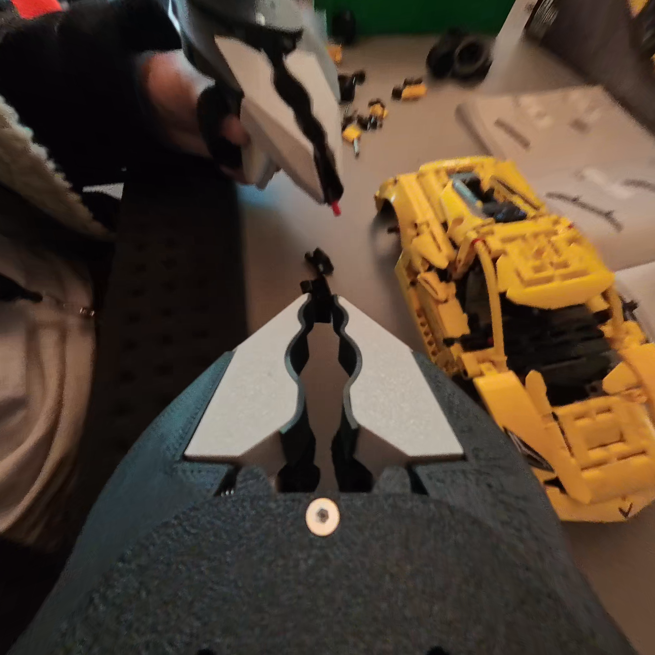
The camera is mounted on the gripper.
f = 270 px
Along the camera's viewing axis, the surface at (x=264, y=247) is 249mm out.
Measured from the camera, the farther of the surface at (x=4, y=369) and the surface at (x=212, y=220) is the surface at (x=212, y=220).
The image puts the surface at (x=552, y=114) at a depth of 331mm.
The surface at (x=264, y=247) and the surface at (x=510, y=188) are 199mm apart.
Measured in 3D, the distance from the surface at (x=552, y=114) to the surface at (x=206, y=166) is 406mm.
